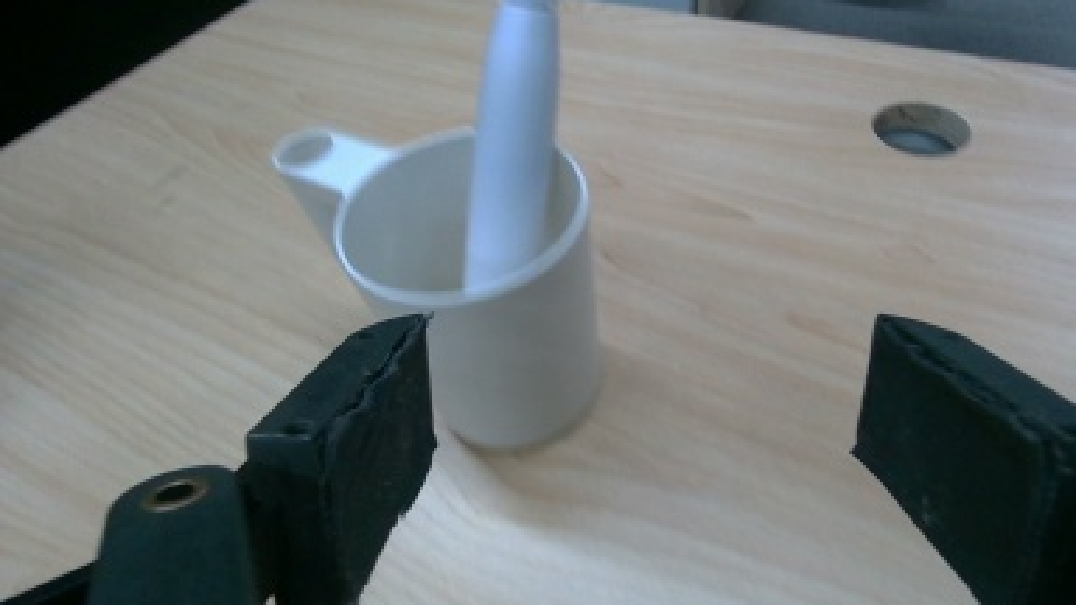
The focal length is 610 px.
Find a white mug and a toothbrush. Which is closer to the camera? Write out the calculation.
White mug: at (382, 194), depth ≈ 19.5 cm
Toothbrush: at (516, 96), depth ≈ 16.4 cm
Comparison: 16.4 < 19.5
Answer: toothbrush
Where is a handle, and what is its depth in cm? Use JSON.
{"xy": [323, 161], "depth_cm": 20.1}
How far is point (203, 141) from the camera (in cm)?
39.9
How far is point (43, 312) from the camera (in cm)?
31.2
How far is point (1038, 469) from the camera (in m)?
0.063
